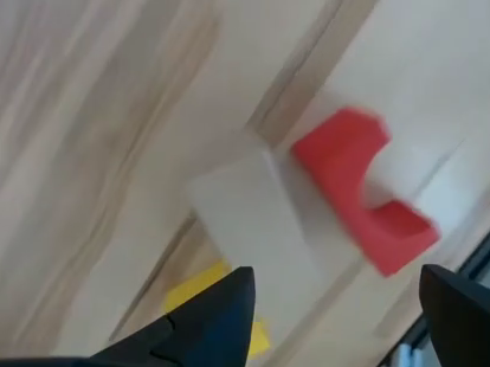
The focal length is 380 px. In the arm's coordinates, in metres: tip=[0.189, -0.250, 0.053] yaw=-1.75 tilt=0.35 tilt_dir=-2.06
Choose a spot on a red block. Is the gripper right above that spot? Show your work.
Red block: pixel (394, 234)
Where the gripper would land: (297, 228)
Offset right in the picture ≈ 0.041 m
Offset up in the picture ≈ -0.009 m
Picture right, in the arm's axes = (cos(yaw), sin(yaw)) = (cos(-1.75), sin(-1.75)) = (-0.178, -0.984)
Picture up, in the arm's axes = (-sin(yaw), cos(yaw)) = (0.984, -0.178)
Move = offset right * picture right + offset up * picture up = 0.041 * (-0.178, -0.984) + (-0.009) * (0.984, -0.178) = (-0.016, -0.039) m
Target = tip + move = (0.189, -0.250) + (-0.016, -0.039) = (0.173, -0.289) m
Length of the move = sqrt((-0.016)^2 + (-0.039)^2) = 0.042 m
Lined up (within 0.02 m)? 0.042 >= 0.02, so no
